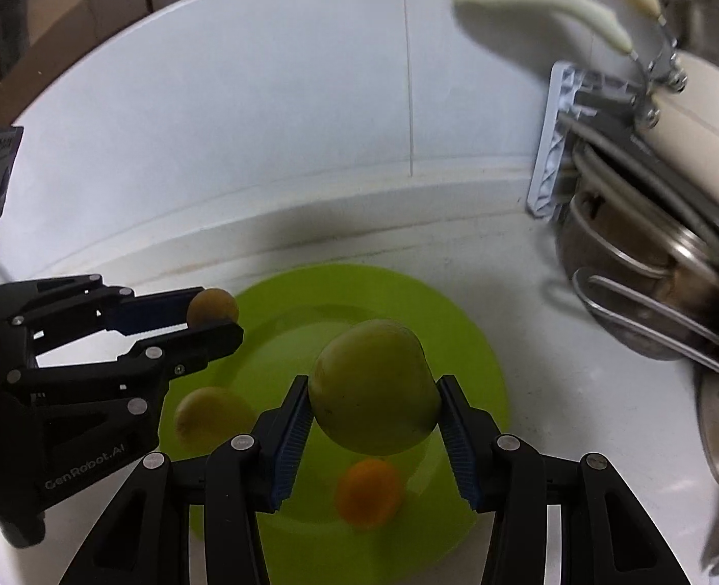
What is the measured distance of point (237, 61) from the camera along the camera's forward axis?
0.563 ft

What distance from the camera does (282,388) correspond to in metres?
0.194

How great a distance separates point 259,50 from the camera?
0.555 feet

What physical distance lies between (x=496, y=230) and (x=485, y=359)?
15.4 cm

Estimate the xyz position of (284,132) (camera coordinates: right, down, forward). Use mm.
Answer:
(-61, -128, 224)

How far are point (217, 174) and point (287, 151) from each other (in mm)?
65

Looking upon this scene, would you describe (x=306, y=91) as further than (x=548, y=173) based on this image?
No

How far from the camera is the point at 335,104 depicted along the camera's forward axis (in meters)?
0.213

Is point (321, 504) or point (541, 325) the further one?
point (541, 325)

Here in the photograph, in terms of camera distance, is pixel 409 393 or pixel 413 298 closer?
pixel 409 393

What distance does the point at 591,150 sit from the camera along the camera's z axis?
15.7cm

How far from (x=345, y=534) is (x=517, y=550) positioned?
0.405 ft

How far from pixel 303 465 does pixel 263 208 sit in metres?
0.209

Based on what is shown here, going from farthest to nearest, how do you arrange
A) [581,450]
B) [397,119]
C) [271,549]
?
[397,119] > [581,450] > [271,549]

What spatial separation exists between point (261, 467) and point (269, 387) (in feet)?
0.429

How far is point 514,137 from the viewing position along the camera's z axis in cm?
24.4

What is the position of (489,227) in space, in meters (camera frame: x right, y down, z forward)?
(0.125, -0.063, 0.282)

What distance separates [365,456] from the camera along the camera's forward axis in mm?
160

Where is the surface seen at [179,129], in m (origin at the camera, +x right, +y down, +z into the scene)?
(-0.149, -0.132, 0.200)

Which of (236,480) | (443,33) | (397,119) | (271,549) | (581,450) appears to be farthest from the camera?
(397,119)

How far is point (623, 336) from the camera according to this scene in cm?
17.5

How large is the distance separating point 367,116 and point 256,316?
0.583 feet

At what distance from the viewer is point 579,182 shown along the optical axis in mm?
183
